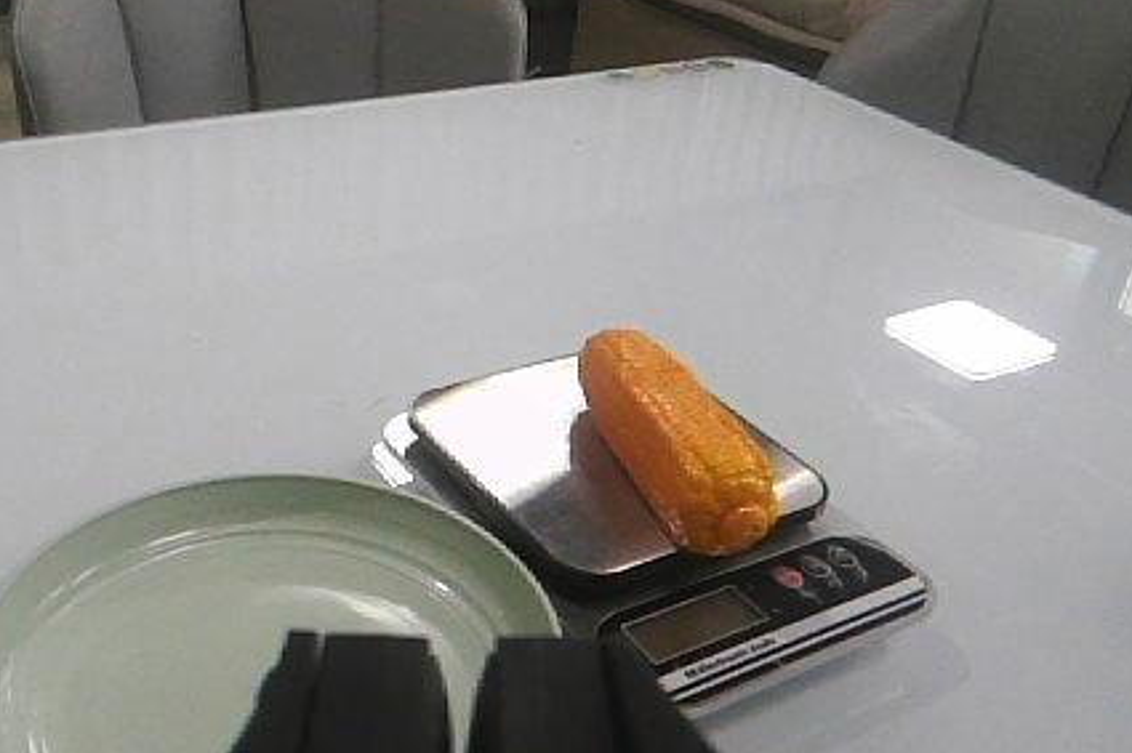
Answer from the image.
> Would the test x > width / 2 evaluate to true for the plate located at x=118, y=666?
no
> Which way should the plate located at x=118, y=666 slide to reach the nearer side edge of the photo, right or left?
left
